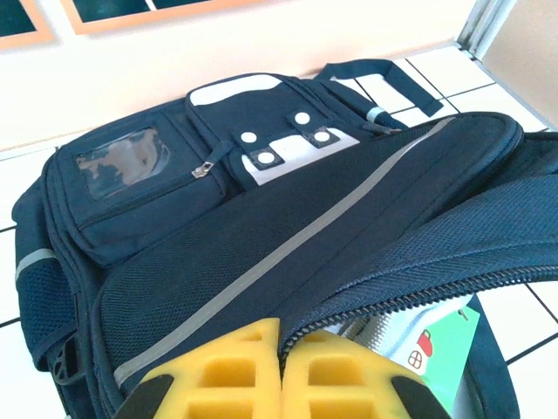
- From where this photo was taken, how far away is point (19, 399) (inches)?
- Approximately 10.5 inches.
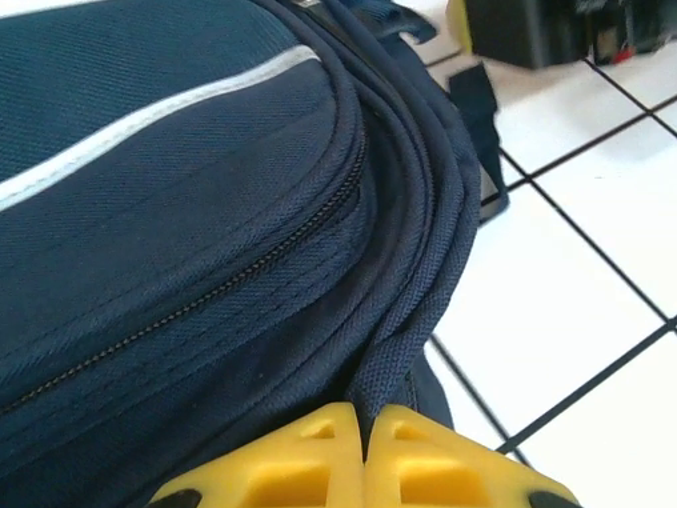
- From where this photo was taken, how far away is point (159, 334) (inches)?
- Approximately 4.1 inches.
